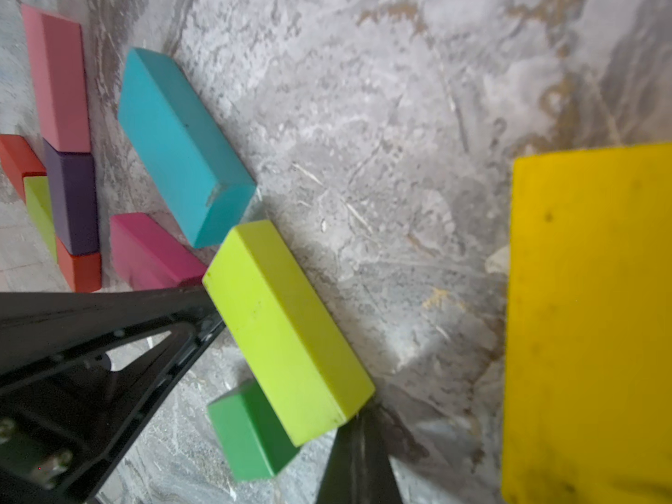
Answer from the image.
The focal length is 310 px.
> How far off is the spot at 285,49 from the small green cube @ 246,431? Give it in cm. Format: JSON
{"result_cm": 11.6}
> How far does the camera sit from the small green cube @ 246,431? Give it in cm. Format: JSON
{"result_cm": 11.3}
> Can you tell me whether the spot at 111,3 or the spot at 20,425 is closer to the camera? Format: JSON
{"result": "spot at 20,425"}
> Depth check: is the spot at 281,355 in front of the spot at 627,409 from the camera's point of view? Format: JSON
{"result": false}
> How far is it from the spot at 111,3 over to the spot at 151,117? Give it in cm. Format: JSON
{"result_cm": 7.4}
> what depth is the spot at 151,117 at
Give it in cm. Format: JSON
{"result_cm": 11.0}
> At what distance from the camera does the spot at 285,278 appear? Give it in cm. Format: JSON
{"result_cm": 9.3}
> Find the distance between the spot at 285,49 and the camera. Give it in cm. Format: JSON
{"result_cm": 8.8}
